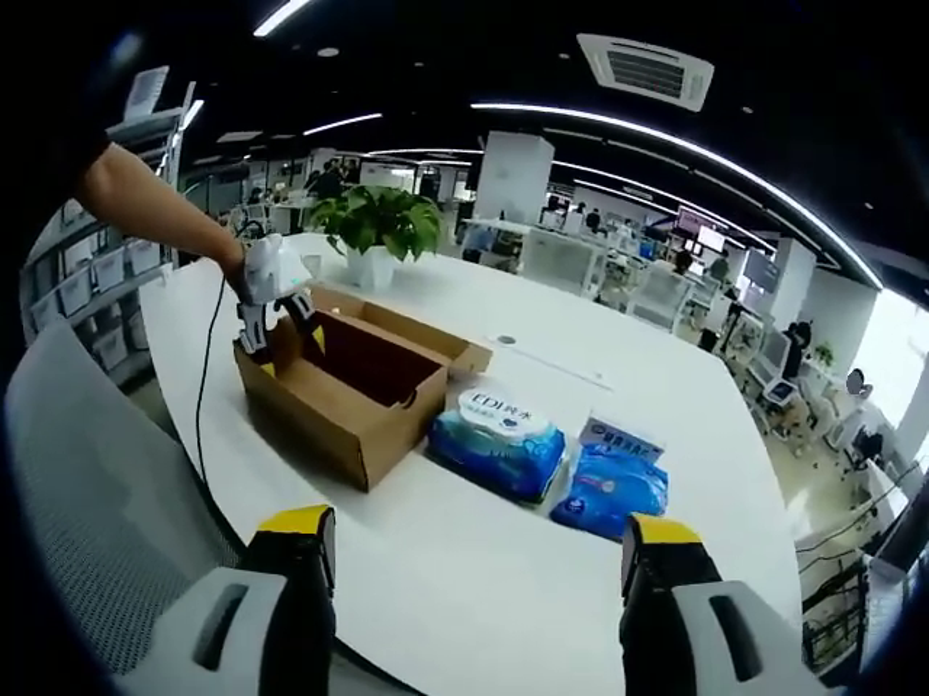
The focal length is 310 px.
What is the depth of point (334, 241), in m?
0.804
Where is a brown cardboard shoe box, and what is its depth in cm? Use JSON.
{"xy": [363, 399], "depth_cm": 41.9}
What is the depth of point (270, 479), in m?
0.275
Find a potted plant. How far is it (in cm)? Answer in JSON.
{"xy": [385, 225], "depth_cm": 70.1}
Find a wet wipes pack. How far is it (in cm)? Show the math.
Pixel: (495, 441)
Edge pixels: (442, 414), (555, 470)
Span in the image = sqrt((555 - 442)**2 + (470 - 414)**2) = 126 px
True span ~ 14.1 cm
Depth = focal length * true span / span in the image = 310 * 14.1 / 126 = 34.7 cm
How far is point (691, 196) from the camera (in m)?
4.196
